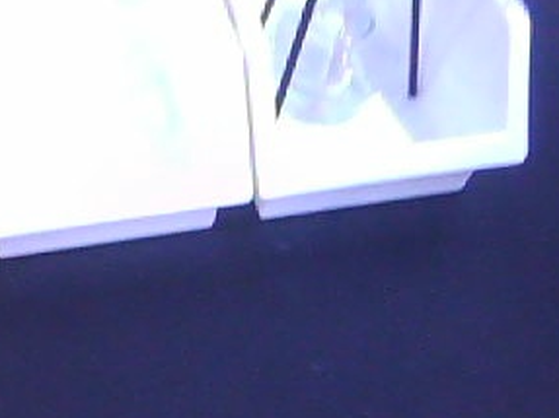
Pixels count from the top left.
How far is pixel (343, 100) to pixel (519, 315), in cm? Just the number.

16.9

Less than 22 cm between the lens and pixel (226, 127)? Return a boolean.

False

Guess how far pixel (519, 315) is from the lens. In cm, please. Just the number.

56.7

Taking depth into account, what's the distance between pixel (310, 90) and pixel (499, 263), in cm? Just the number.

15.4

